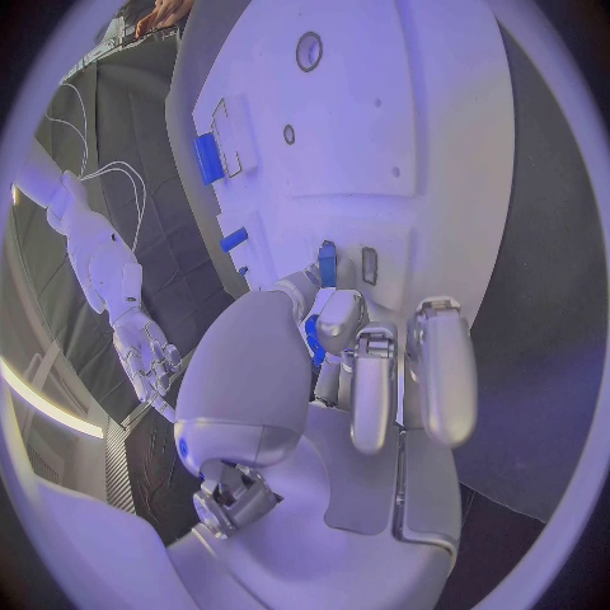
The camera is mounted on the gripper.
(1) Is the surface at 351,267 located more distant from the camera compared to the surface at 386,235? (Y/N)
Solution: Y.
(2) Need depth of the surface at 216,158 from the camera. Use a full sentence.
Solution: From the lens, the surface at 216,158 is about 7.6 inches away.
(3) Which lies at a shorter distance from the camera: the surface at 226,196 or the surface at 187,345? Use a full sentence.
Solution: Of the two, the surface at 226,196 and the surface at 187,345, the one nearest the camera is the surface at 226,196.
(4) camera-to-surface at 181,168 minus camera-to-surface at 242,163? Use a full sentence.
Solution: Relative to the camera, the surface at 181,168 is deeper than the surface at 242,163 by 10.1 inches.
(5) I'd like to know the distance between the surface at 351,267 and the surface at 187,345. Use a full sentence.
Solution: In the real scene, the surface at 351,267 and the surface at 187,345 are separated by 55.6 inches, point to point.
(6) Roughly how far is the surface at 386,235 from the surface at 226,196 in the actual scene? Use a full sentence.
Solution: The surface at 386,235 and the surface at 226,196 sit about 10.4 inches from each other.
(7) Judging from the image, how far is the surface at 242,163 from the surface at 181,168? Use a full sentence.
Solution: The direct distance between the surface at 242,163 and the surface at 181,168 works out to 19.7 inches.
